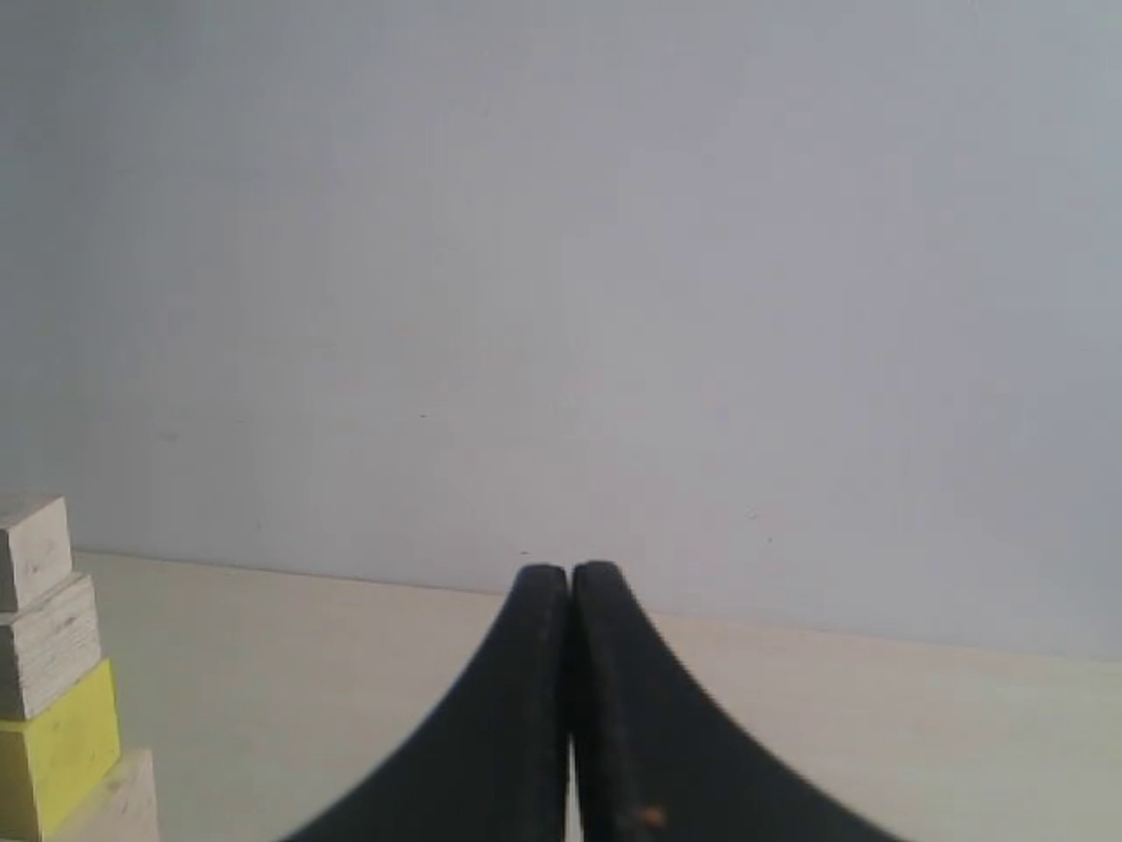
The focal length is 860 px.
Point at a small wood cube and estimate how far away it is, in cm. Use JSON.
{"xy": [37, 562], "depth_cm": 39.3}
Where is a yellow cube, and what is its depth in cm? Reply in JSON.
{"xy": [56, 755], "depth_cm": 40.4}
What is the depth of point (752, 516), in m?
0.735
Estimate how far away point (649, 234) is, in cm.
68.4
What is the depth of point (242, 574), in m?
0.811
